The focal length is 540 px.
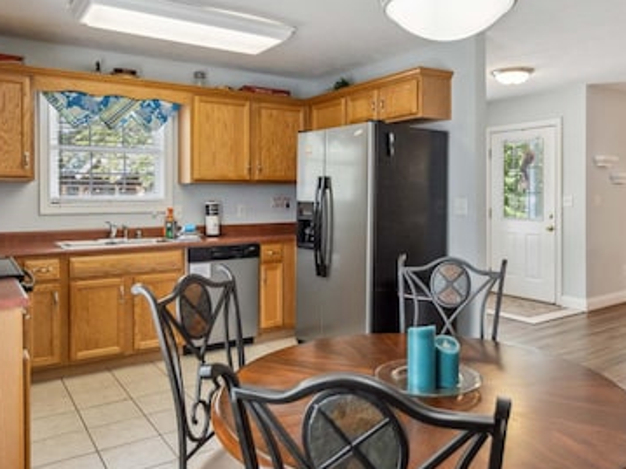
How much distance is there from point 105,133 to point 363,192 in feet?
7.40

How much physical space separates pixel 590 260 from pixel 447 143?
280 cm

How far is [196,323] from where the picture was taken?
1949 mm

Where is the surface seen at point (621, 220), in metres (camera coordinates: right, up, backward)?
(3.61, 0.17, -6.07)

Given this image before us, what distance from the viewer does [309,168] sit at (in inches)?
171

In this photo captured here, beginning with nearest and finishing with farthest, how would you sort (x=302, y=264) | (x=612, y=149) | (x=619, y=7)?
1. (x=619, y=7)
2. (x=302, y=264)
3. (x=612, y=149)

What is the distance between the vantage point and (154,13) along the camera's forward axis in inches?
125

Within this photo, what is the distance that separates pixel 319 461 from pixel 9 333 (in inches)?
59.3

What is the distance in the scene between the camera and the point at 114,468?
8.54 ft

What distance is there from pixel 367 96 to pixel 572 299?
3356 millimetres

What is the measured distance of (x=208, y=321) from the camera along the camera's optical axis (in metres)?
2.00

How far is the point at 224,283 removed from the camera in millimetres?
2083

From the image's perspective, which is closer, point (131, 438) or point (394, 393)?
point (394, 393)

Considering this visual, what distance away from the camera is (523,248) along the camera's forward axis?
6303 millimetres

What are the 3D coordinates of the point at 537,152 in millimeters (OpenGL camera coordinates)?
(2640, 962, -6107)

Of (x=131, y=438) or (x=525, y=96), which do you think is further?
(x=525, y=96)

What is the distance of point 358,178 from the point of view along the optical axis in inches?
150

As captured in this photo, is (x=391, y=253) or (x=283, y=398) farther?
(x=391, y=253)

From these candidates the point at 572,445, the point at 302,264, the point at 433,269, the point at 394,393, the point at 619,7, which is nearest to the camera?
the point at 394,393

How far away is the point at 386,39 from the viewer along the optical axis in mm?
3945

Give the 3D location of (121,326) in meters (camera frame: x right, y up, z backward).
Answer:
(-1.39, -0.67, -4.00)

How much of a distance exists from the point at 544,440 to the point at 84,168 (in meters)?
4.13

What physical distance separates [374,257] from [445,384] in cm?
227
